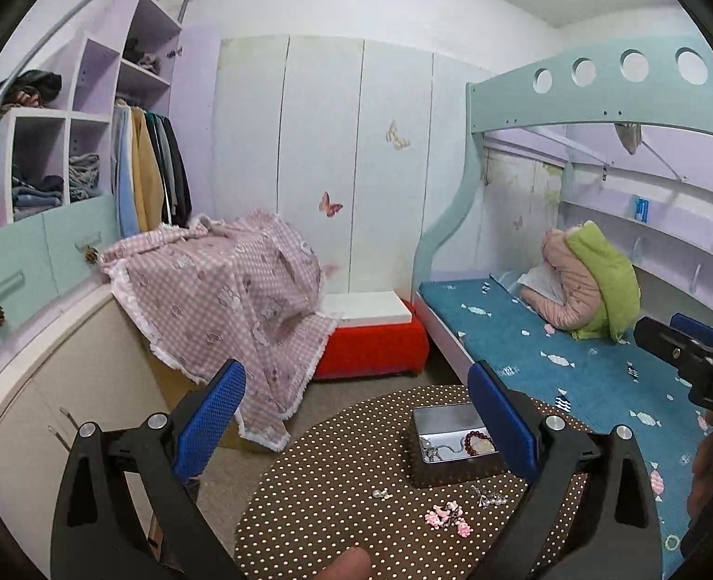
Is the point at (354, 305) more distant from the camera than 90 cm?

yes

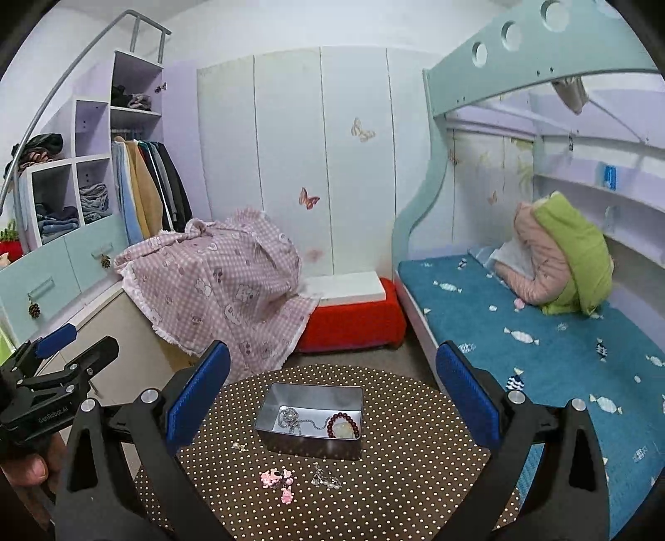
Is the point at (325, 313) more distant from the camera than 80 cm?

yes

